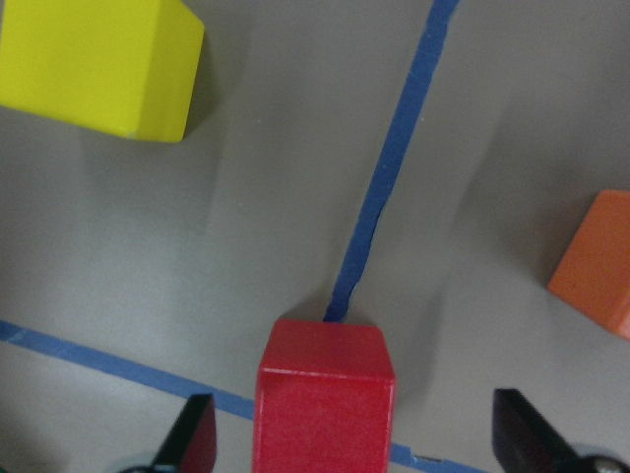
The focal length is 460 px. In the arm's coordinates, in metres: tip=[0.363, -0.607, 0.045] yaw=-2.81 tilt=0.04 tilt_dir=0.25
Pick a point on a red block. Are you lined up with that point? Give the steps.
Red block: at (325, 408)
Where the gripper would land: (350, 396)
Error right in the picture: about -0.009 m
Error up in the picture: about -0.004 m
Picture right, in the arm's axes = (cos(yaw), sin(yaw)) = (cos(-2.81), sin(-2.81)) = (-0.946, -0.326)
Picture up, in the arm's axes = (-sin(yaw), cos(yaw)) = (0.326, -0.946)
Move = error right * picture right + error up * picture up = -0.009 * (-0.946, -0.326) + (-0.004) * (0.326, -0.946) = (0.007, 0.007) m
Target = tip + move = (0.363, -0.607) + (0.007, 0.007) = (0.370, -0.600) m
Distance to move = sqrt(0.007^2 + 0.007^2) = 0.010 m
Lined up (within 0.02 m)? 0.010 < 0.02, so yes
